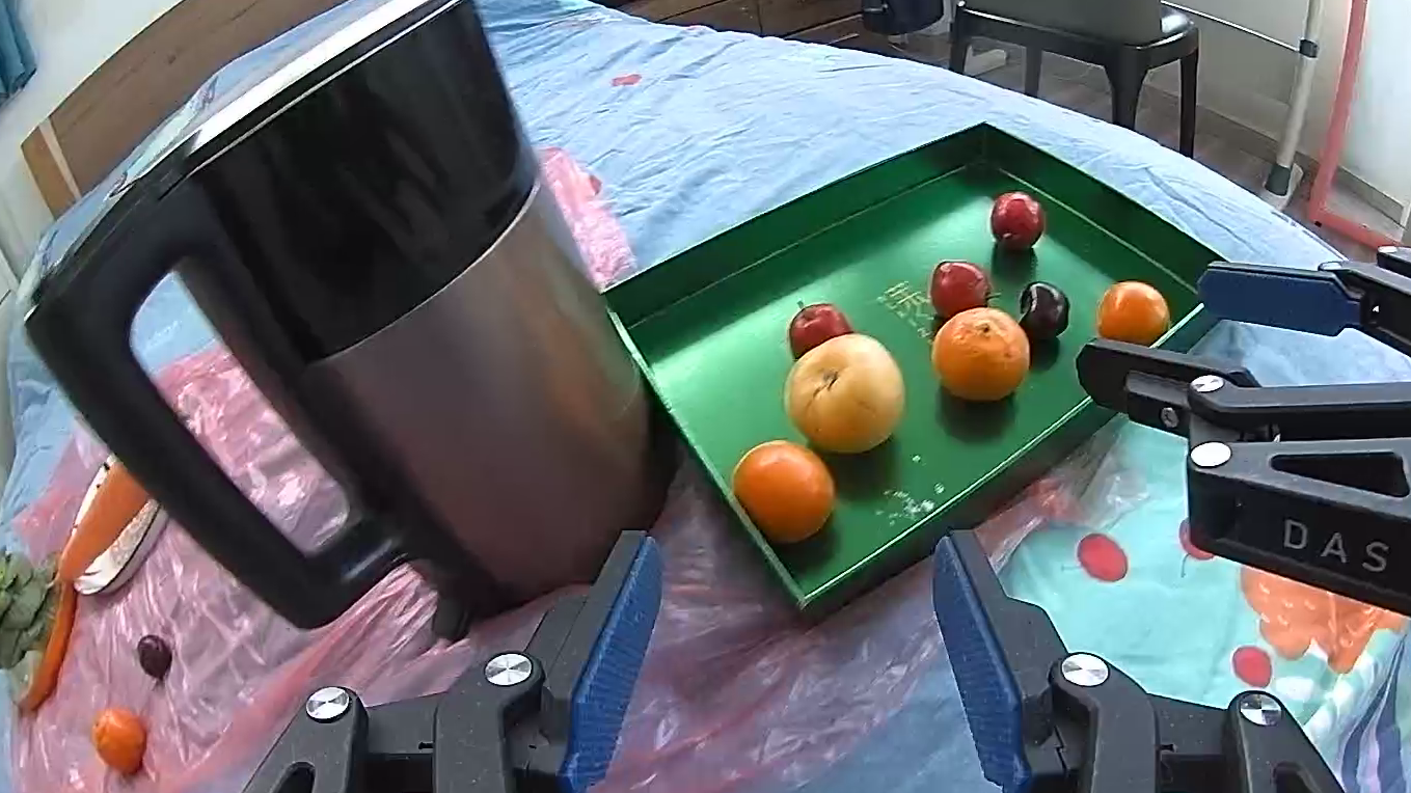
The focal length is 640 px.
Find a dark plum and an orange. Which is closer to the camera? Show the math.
Dark plum: at (1043, 309), depth ≈ 30.0 cm
Orange: at (785, 489), depth ≈ 24.3 cm
Compare the depths: 24.3 < 30.0
Closer to the camera: orange
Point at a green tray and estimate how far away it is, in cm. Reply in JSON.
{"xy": [872, 573], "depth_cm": 22.6}
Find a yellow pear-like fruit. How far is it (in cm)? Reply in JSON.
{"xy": [844, 390], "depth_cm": 26.1}
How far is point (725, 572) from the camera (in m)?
0.256
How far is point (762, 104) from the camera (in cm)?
56.9
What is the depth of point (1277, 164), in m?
1.133
